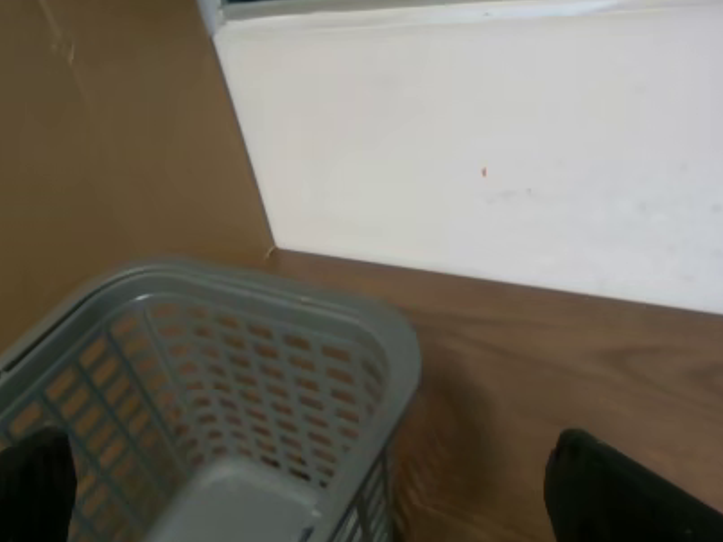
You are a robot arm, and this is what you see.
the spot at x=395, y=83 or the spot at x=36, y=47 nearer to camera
spot at x=36, y=47

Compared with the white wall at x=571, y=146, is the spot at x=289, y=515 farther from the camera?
no

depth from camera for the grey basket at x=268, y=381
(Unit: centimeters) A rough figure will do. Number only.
49

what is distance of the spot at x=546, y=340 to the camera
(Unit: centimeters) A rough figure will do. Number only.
72

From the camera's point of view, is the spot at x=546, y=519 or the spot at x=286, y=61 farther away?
spot at x=286, y=61

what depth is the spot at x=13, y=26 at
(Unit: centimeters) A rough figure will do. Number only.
50

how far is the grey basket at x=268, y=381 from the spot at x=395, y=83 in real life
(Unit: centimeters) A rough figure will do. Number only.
39

